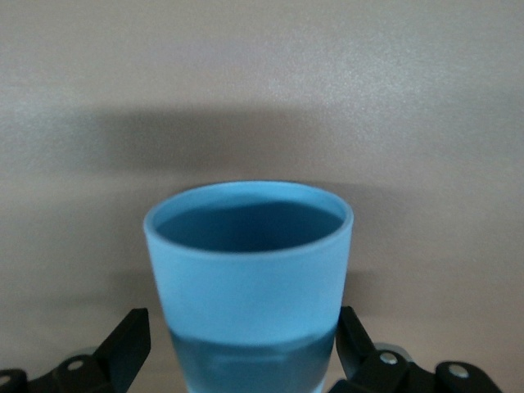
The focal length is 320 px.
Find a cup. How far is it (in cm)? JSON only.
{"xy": [281, 303], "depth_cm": 10.0}
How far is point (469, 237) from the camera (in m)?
0.15
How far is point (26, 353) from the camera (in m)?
0.18
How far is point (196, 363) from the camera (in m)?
0.11
